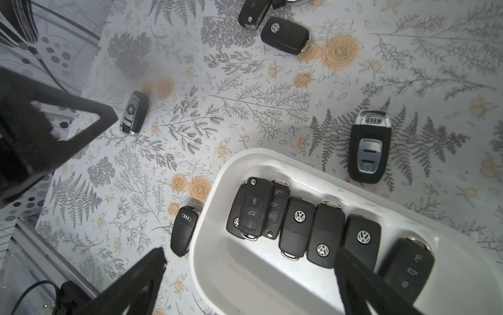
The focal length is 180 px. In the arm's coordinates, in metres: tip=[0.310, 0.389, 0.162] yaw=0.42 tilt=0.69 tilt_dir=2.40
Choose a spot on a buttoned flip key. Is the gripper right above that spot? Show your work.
Buttoned flip key: pixel (251, 209)
Where the gripper would land: (281, 220)
Gap right in the picture ~ -0.033 m
Gap up in the picture ~ 0.012 m
Picture right, in the arm's axes = (cos(yaw), sin(yaw)) = (cos(0.42), sin(0.42)) = (0.913, 0.408)
Picture up, in the arm's axes = (-sin(yaw), cos(yaw)) = (-0.408, 0.913)
Move = gap right * picture right + gap up * picture up = -0.033 * (0.913, 0.408) + 0.012 * (-0.408, 0.913) = (-0.035, -0.003) m
New position = tip + move = (0.310, 0.389) + (-0.035, -0.003) = (0.275, 0.386) m
Length of the move = sqrt((-0.035)**2 + (-0.003)**2) = 0.035 m
Lined up (within 0.02 m)? 0.035 >= 0.02, so no
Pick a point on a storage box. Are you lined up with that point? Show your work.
Storage box: pixel (239, 273)
Where the gripper would land: (281, 220)
Gap right in the picture ~ -0.057 m
Gap up in the picture ~ -0.067 m
Picture right, in the arm's axes = (cos(yaw), sin(yaw)) = (cos(0.42), sin(0.42)) = (0.913, 0.408)
Picture up, in the arm's axes = (-sin(yaw), cos(yaw)) = (-0.408, 0.913)
Move = gap right * picture right + gap up * picture up = -0.057 * (0.913, 0.408) + (-0.067) * (-0.408, 0.913) = (-0.025, -0.084) m
New position = tip + move = (0.310, 0.389) + (-0.025, -0.084) = (0.285, 0.305) m
Length of the move = sqrt((-0.025)**2 + (-0.084)**2) = 0.088 m
Lined up (within 0.02 m)? 0.088 >= 0.02, so no
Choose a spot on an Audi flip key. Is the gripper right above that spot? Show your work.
Audi flip key: pixel (185, 232)
Where the gripper would land: (281, 220)
Gap right in the picture ~ -0.137 m
Gap up in the picture ~ -0.023 m
Picture right, in the arm's axes = (cos(yaw), sin(yaw)) = (cos(0.42), sin(0.42)) = (0.913, 0.408)
Picture up, in the arm's axes = (-sin(yaw), cos(yaw)) = (-0.408, 0.913)
Move = gap right * picture right + gap up * picture up = -0.137 * (0.913, 0.408) + (-0.023) * (-0.408, 0.913) = (-0.116, -0.077) m
New position = tip + move = (0.310, 0.389) + (-0.116, -0.077) = (0.194, 0.312) m
Length of the move = sqrt((-0.116)**2 + (-0.077)**2) = 0.139 m
Lined up (within 0.02 m)? 0.139 >= 0.02, so no
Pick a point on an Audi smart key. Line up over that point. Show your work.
Audi smart key: pixel (369, 147)
Where the gripper would land: (281, 220)
Gap right in the picture ~ 0.098 m
Gap up in the picture ~ 0.078 m
Picture right, in the arm's axes = (cos(yaw), sin(yaw)) = (cos(0.42), sin(0.42)) = (0.913, 0.408)
Picture up, in the arm's axes = (-sin(yaw), cos(yaw)) = (-0.408, 0.913)
Move = gap right * picture right + gap up * picture up = 0.098 * (0.913, 0.408) + 0.078 * (-0.408, 0.913) = (0.058, 0.111) m
New position = tip + move = (0.310, 0.389) + (0.058, 0.111) = (0.368, 0.500) m
Length of the move = sqrt(0.058**2 + 0.111**2) = 0.125 m
Lined up before the move (within 0.02 m)? 0.125 >= 0.02, so no
